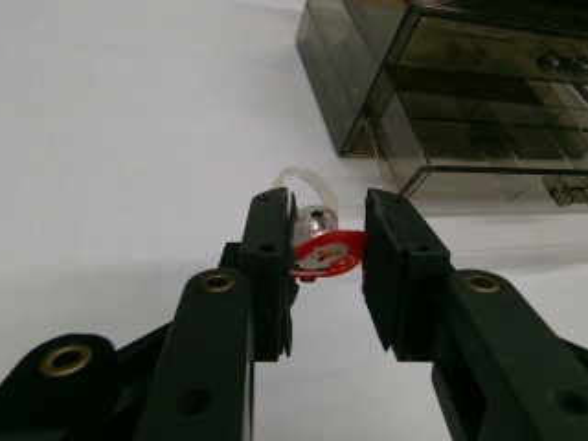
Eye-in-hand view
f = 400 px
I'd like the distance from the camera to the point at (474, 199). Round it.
9 inches
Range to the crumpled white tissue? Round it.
crumpled white tissue not found
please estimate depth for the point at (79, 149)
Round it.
9 inches
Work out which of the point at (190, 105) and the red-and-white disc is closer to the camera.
the red-and-white disc
